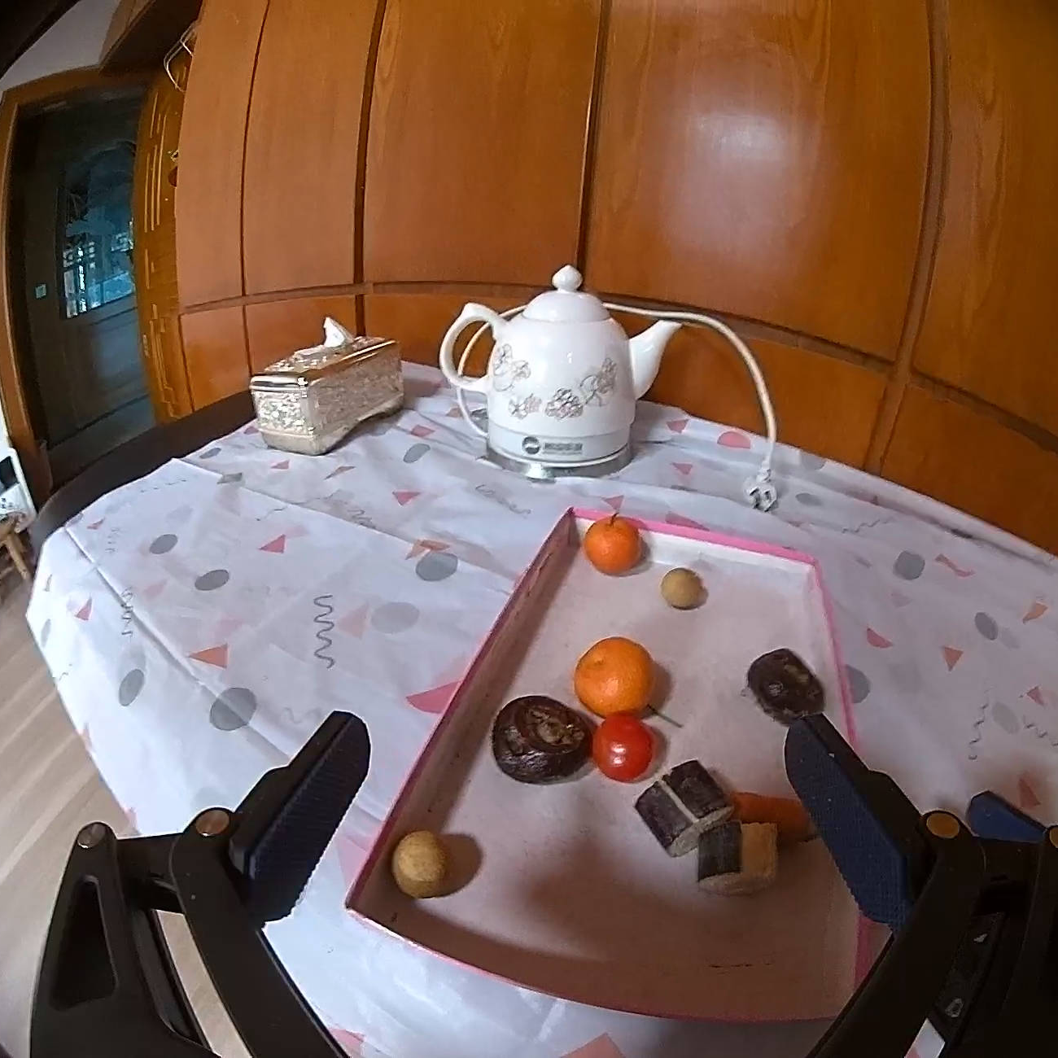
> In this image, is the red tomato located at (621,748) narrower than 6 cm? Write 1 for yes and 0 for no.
1
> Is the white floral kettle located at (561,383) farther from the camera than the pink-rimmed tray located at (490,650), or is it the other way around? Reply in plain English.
Probably the white floral kettle.
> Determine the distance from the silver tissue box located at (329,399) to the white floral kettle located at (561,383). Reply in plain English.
Around 26.6 cm, point to point.
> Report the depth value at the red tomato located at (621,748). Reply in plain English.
20.4 cm.
